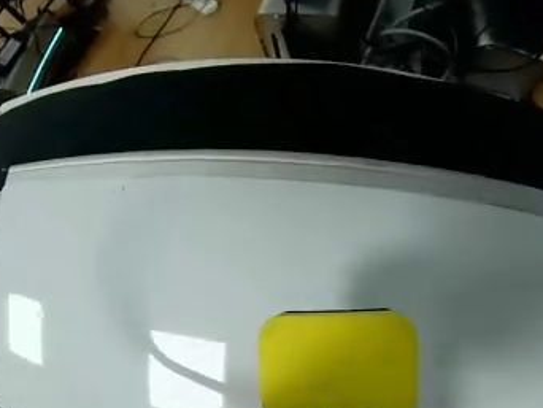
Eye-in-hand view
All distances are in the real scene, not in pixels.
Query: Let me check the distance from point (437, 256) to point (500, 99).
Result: 12.4 cm
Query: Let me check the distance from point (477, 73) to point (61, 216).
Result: 101.3 cm
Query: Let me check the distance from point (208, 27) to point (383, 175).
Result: 134.9 cm
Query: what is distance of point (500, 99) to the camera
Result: 18.3 cm
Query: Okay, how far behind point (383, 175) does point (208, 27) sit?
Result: 108.0 cm
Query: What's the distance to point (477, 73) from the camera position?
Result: 79.5 cm
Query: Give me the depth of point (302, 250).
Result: 17.8 cm
